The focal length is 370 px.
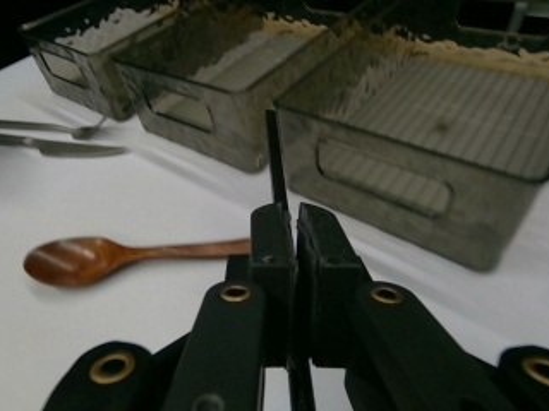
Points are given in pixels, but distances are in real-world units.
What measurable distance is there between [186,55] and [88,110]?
0.133 meters

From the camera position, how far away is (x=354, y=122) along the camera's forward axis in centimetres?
34.0

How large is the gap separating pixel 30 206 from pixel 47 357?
0.154 metres

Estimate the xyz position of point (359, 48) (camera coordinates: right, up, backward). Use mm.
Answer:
(69, 129, -311)

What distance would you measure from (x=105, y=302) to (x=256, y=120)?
0.164 metres

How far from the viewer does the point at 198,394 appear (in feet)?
0.151

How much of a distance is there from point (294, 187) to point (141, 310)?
13.7cm

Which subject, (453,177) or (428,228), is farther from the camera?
(428,228)

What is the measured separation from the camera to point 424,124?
1.080 ft

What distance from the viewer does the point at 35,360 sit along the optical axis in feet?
0.701

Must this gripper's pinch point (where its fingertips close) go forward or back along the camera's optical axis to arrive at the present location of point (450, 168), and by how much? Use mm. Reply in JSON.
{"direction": "forward", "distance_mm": 78}

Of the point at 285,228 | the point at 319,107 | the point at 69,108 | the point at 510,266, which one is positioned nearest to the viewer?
the point at 285,228

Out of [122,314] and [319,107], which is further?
[319,107]

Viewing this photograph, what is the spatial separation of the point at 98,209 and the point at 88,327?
0.107 metres

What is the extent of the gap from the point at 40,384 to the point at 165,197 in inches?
5.94

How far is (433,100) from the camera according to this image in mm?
353

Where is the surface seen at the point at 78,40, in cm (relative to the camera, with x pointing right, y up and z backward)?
(-25.1, 21.2, -45.9)

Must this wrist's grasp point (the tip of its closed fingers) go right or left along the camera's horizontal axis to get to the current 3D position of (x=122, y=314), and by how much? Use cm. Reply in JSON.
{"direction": "left", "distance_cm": 9.8}

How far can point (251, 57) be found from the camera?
17.90 inches

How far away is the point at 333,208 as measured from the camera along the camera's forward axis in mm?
270

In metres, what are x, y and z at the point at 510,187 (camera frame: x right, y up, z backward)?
(0.109, 0.008, -0.179)

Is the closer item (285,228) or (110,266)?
(285,228)

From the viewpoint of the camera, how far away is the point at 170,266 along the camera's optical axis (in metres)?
0.251

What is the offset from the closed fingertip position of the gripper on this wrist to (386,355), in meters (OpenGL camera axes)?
(0.015, -0.016, 0.057)

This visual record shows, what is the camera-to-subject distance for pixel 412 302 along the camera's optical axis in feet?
0.221

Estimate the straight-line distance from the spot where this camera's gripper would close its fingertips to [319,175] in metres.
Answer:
0.148

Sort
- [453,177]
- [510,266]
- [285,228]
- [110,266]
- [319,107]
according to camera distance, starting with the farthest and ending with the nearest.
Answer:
[319,107] → [110,266] → [510,266] → [453,177] → [285,228]
